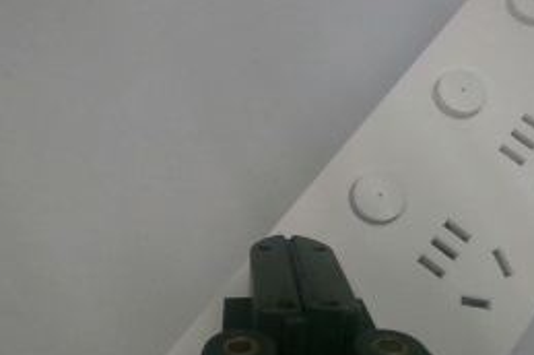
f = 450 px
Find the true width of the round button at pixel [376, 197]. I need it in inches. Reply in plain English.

Width-wise, the round button at pixel [376, 197] comes in at 0.6 in.

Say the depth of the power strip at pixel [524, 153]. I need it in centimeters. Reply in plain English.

The z-distance from the camera to the power strip at pixel [524, 153] is 13.0 cm.

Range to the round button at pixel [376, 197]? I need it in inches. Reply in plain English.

Seen from the camera, the round button at pixel [376, 197] lies at a depth of 4.9 in.

